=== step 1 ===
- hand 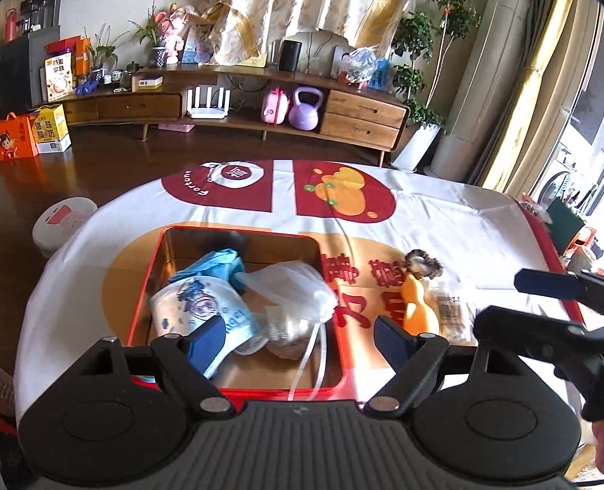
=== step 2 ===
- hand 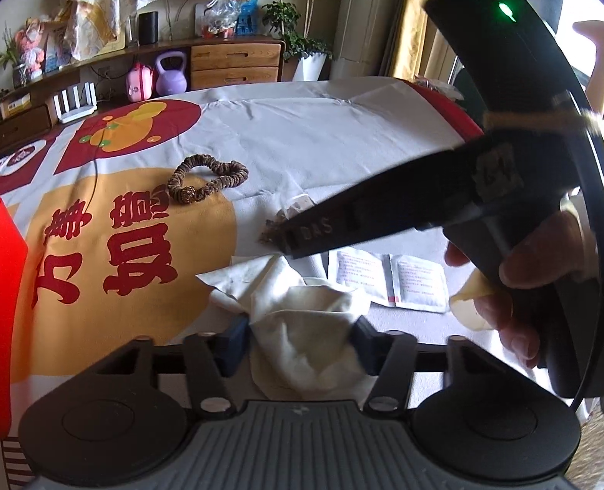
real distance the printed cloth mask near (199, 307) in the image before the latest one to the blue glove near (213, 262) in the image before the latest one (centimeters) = 5.8
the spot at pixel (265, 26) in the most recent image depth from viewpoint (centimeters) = 138.6
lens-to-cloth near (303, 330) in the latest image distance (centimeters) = 13.4
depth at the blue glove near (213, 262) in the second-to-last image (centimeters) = 29.2
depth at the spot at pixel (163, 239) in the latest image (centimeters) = 20.1
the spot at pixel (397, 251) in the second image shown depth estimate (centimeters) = 22.7
